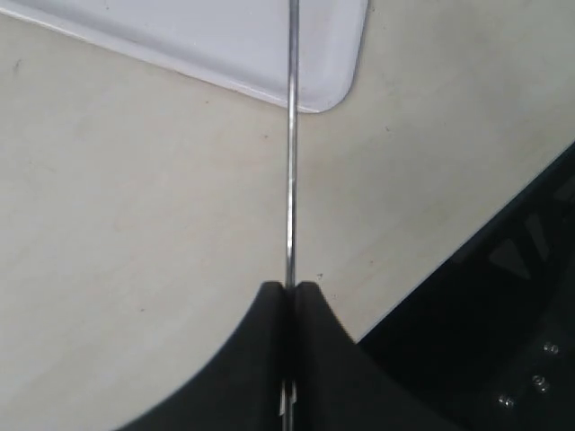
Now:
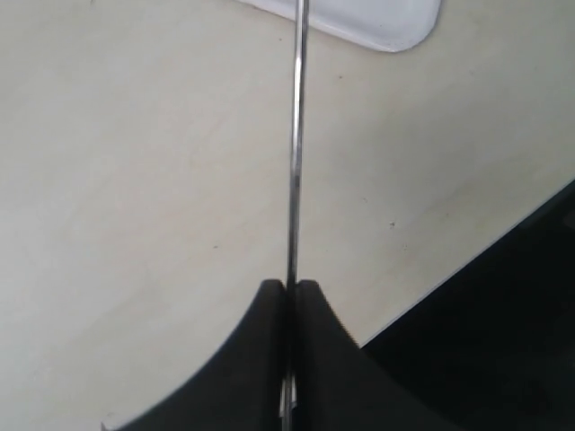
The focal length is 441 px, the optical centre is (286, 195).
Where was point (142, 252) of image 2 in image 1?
[65, 315]
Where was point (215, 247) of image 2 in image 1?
[143, 305]
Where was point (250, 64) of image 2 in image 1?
[178, 125]
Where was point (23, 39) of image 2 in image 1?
out of view
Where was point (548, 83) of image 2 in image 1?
[456, 137]
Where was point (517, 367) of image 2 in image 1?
[449, 407]
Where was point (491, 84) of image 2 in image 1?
[405, 140]
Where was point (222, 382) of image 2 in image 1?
on the gripper
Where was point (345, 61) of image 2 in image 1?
[270, 121]
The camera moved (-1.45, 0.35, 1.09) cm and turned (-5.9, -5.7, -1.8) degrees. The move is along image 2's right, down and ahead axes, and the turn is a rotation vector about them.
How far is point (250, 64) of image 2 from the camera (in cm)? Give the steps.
In image 1: (178, 125)
Lens distortion: small
Without the rotation = (178, 125) rotated by (5.9, 5.7, 1.8) degrees = (225, 77)
Shift in x = 225 - 250 = -25 px
Pixels from centre = 225 - 286 = -61 px
Depth = (focal length * move right - pixels from centre * move ahead) / shift = (441 * (-1.45) - (-61) * 1.09) / (-25) = (-639.45 - (-66.49)) / (-25) = -572.96 / (-25) = 22.9 cm
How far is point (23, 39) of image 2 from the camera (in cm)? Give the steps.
In image 1: out of view, so can't triangulate
Depth ~ 20.1 cm
